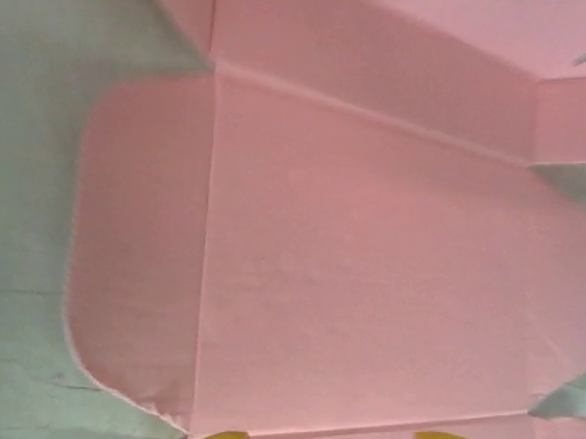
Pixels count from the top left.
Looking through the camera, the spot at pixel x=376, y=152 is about 18.6 cm away.
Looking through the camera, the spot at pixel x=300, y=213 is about 16.8 cm away.
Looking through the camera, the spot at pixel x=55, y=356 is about 12.8 cm away.
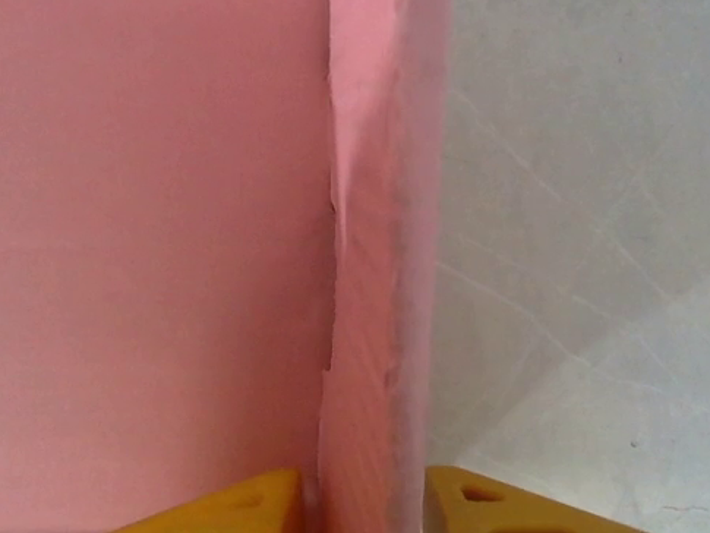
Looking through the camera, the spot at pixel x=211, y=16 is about 8.0 cm away.
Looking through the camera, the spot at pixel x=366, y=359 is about 7.3 cm away.
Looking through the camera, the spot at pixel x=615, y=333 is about 9.9 cm away.
